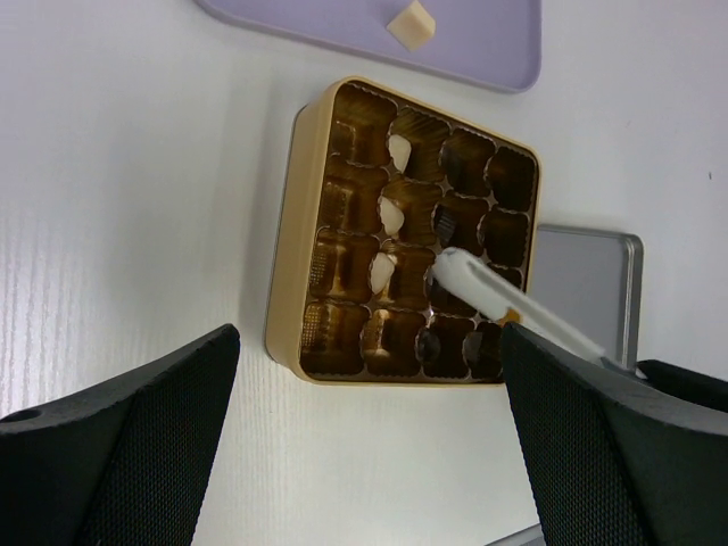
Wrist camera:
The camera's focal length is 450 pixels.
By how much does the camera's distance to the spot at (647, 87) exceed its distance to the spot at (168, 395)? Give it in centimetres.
41.4 cm farther.
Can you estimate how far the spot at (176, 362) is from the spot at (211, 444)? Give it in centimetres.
It comes to 3.1 cm.
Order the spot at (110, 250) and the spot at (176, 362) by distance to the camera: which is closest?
Going with the spot at (176, 362).
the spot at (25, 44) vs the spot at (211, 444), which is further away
The spot at (25, 44), it's more distant.
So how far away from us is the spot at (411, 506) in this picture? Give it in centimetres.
35.8 cm or so.
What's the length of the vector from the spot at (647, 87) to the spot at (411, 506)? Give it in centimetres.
That's roughly 52.4 cm.
